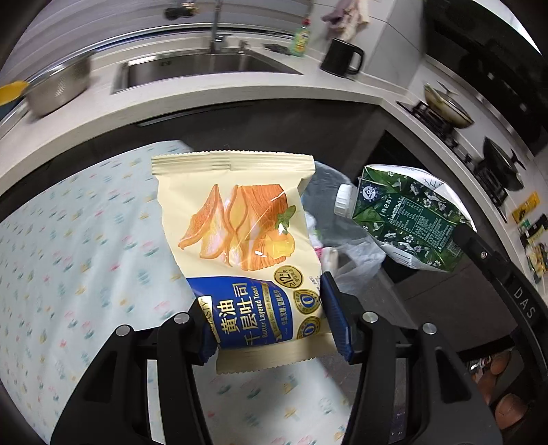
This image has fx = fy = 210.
- Estimate the distance between the camera and point <155, 219>.
a: 88 mm b: 246 mm c: 147 mm d: 410 mm
- b
- Estimate the distance between the camera and point <434, 104>.
a: 459 mm b: 653 mm
- b
- Estimate the distance between the camera and point <327, 289>.
a: 48 mm b: 23 mm c: 100 mm d: 11 mm
- c
